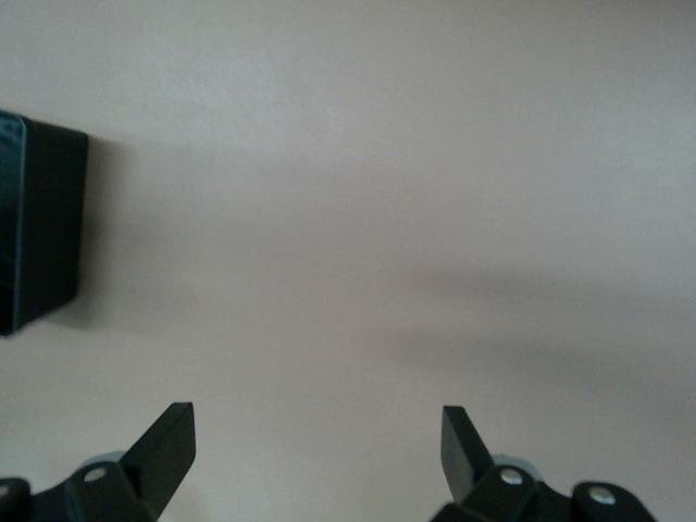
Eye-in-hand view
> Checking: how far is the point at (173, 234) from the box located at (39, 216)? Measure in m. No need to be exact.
About 0.14m apart.
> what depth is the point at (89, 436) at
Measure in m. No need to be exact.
Around 0.58m.
